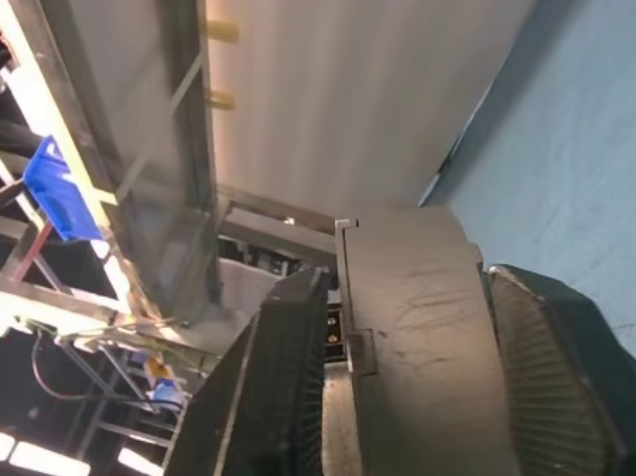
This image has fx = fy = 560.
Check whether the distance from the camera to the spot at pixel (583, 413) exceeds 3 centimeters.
yes
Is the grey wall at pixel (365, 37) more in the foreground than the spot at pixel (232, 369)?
no
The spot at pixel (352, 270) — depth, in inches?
3.9 inches
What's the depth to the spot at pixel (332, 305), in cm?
9.6 centimeters
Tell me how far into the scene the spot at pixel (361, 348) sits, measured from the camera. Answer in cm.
9.1 centimeters
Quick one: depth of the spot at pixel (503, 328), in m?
0.087 meters
